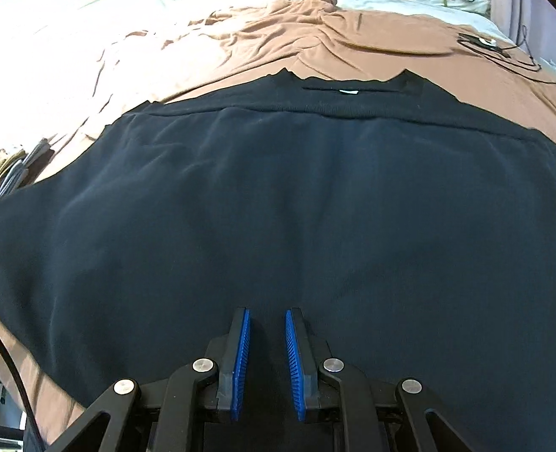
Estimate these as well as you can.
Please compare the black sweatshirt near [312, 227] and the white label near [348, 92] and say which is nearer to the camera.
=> Looks like the black sweatshirt.
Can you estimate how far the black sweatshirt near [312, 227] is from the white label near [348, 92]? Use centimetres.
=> It's about 19.6 centimetres.
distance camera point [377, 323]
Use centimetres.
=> The depth is 11.8 centimetres.
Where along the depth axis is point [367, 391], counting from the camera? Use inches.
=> Somewhere near 2.4 inches.
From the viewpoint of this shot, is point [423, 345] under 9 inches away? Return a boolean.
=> true
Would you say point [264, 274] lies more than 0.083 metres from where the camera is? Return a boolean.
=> true
